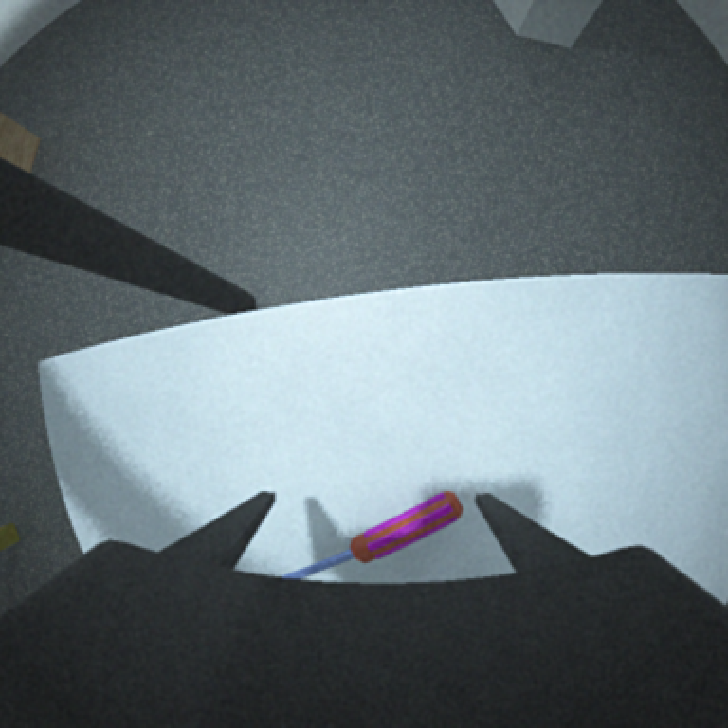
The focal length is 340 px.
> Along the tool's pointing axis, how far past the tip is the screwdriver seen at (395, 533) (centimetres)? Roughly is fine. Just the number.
2
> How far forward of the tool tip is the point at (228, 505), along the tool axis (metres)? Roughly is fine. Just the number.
0.03
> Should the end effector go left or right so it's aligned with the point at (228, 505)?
left
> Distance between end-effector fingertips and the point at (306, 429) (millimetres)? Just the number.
53
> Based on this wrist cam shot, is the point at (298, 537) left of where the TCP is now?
Yes.
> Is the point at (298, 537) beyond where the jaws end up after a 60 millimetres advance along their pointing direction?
No.
